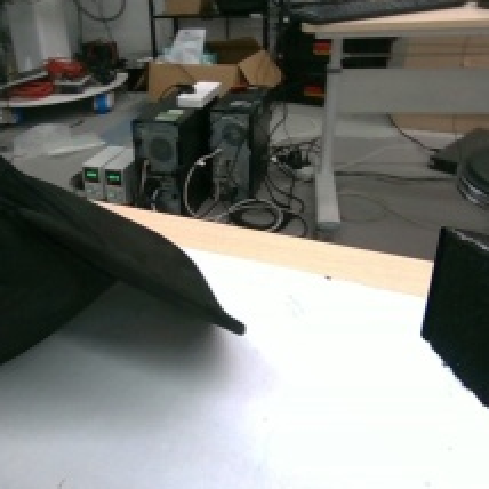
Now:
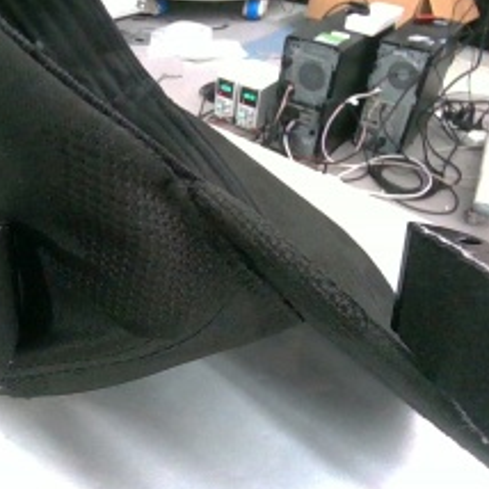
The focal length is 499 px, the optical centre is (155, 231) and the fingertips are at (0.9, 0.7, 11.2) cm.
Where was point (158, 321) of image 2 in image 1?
[19, 275]
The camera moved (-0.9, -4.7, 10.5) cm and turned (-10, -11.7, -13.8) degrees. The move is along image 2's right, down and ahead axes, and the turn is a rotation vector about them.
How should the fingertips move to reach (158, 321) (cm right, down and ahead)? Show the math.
Same point in image 1: (19, 275)
Lens distortion: small
With the camera's turn undone = (19, 275) rotated by (10, 11.7, 13.8) degrees = (127, 167)
Disparity in y = 167 − 321 = -154 px
Pixels from centre = 167 − 231 = -64 px
Depth = (focal length × move down − pixels from centre × move ahead) / disparity = (499 × (-4.7) − (-64) × 10.5) / (-154) = (-2345.3 − (-672)) / (-154) = -1673.3 / (-154) = 10.9 cm
Right of the camera = (x − centre x) × depth / focal length = (158 − 155) × 10.9 / 499 = 0.1 cm
Down from the camera = (y − centre y) × depth / focal length = (321 − 231) × 10.9 / 499 = 2.0 cm
From the fingertips = (right, down, depth) − fingertips = (0.1, 2.0, 10.9) − (0.9, 0.7, 11.2) = (-0.8, 1.3, -0.3) cm
If I closed now, would that point be between the fingertips? maybe
